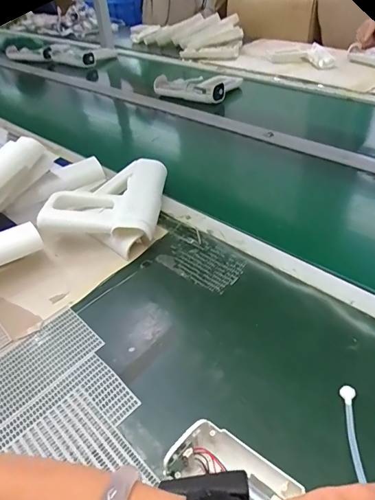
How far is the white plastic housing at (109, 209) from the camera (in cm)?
69.7
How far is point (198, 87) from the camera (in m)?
1.12
